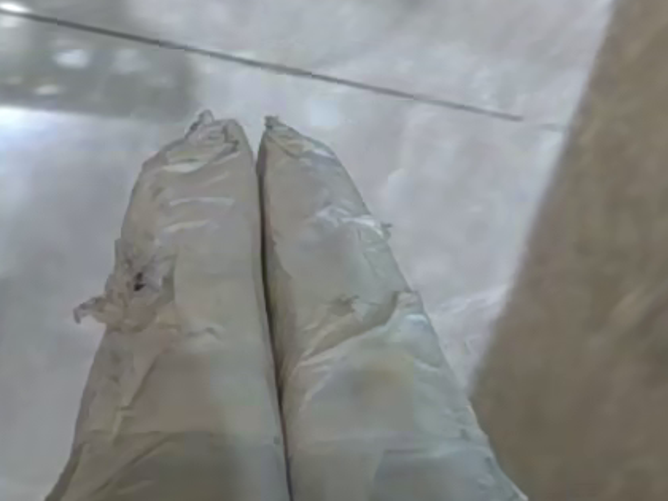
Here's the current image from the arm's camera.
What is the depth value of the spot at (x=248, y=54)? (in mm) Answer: 744 mm from the camera.
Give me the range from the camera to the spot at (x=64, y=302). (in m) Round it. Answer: It's about 0.79 m away.
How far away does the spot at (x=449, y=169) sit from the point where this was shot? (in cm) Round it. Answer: Roughly 82 cm from the viewpoint.
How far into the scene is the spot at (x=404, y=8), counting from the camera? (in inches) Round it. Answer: Close to 30 in.
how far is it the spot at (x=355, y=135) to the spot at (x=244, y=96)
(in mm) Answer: Somewhere around 92 mm.
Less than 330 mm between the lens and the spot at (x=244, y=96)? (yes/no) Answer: No
